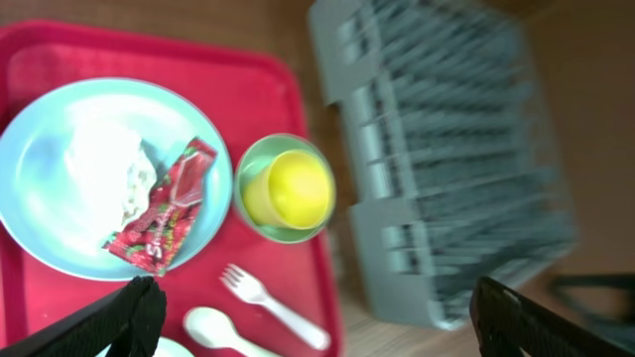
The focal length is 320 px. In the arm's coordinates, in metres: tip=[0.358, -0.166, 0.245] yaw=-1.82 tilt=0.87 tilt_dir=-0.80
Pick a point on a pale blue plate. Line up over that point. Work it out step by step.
Pale blue plate: at (41, 209)
Where the gripper would land: (174, 270)
Error right in the picture ≈ -0.109 m
Error up in the picture ≈ 0.048 m
Picture right, in the arm's axes = (cos(yaw), sin(yaw)) = (cos(-1.82), sin(-1.82)) = (-0.247, -0.969)
Picture up, in the arm's axes = (-sin(yaw), cos(yaw)) = (0.969, -0.247)
Move = error right × picture right + error up × picture up = -0.109 × (-0.247, -0.969) + 0.048 × (0.969, -0.247) = (0.073, 0.094) m
Target = tip + move = (0.358, -0.166) + (0.073, 0.094) = (0.431, -0.072) m
Length of the move = √(0.073² + 0.094²) = 0.119 m
Lined up before the move (within 0.02 m)? 0.119 ≥ 0.02, so no
